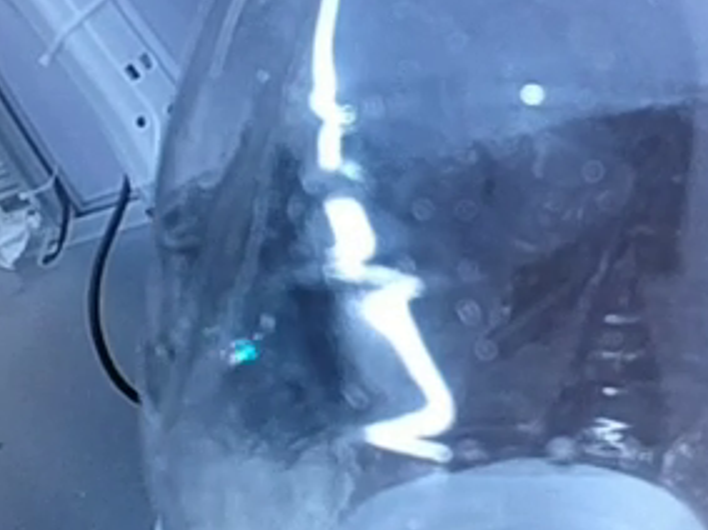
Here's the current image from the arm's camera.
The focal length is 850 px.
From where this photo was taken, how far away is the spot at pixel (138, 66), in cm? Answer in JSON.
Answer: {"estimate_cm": 43}
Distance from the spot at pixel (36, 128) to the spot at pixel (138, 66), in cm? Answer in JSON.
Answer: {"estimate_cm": 32}
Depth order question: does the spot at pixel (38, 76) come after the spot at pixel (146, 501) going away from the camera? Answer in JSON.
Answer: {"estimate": true}
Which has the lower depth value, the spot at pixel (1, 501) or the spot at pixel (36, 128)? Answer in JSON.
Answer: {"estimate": "spot at pixel (1, 501)"}
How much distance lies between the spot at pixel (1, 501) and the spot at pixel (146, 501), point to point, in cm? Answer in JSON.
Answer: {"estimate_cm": 13}
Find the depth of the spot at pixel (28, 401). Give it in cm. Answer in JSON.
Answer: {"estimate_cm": 61}
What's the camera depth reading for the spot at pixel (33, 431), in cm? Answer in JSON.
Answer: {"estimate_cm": 59}
